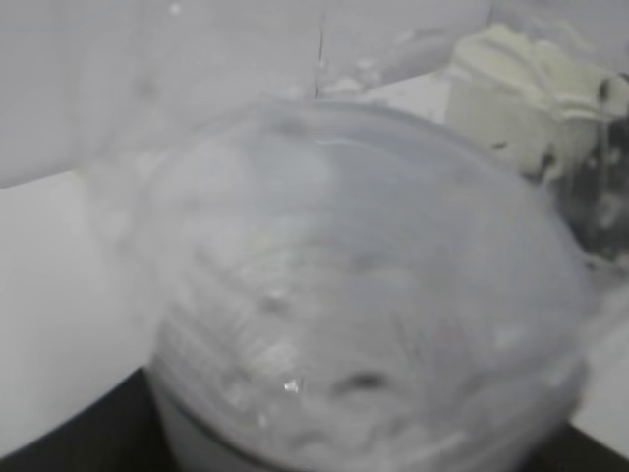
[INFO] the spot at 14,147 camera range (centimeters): 33.7
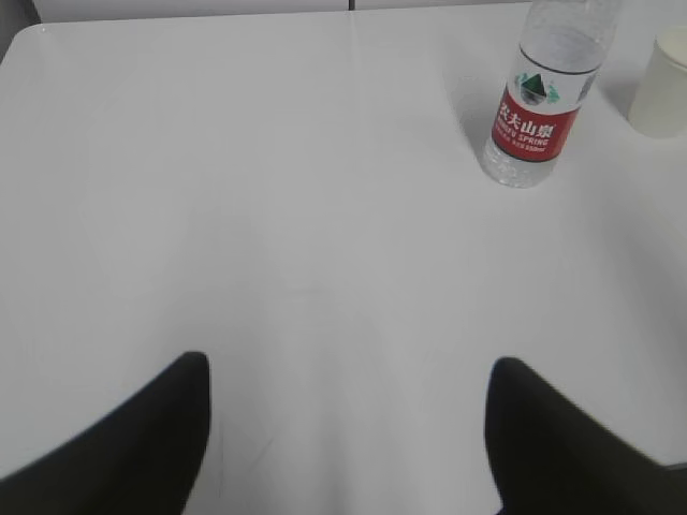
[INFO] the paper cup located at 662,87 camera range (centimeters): 46.2
